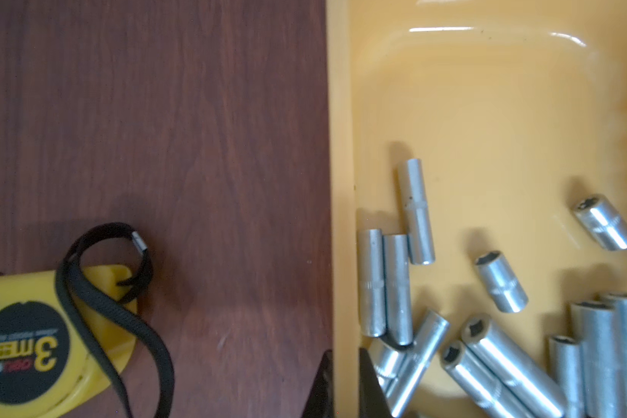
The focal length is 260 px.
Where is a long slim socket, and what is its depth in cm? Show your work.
Position in the image: (411, 188)
Edges: (407, 160), (424, 264)
Span in pixels = sqrt((424 - 407)^2 + (264 - 160)^2) = 105 px
True span ≈ 4.9 cm
Depth = focal length * true span / span in pixels = 260 * 4.9 / 105 = 12.1 cm
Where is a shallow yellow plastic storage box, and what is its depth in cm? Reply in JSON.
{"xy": [544, 84], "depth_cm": 14.0}
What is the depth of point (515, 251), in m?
0.13
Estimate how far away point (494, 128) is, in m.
0.14
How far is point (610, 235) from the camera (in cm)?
12.8
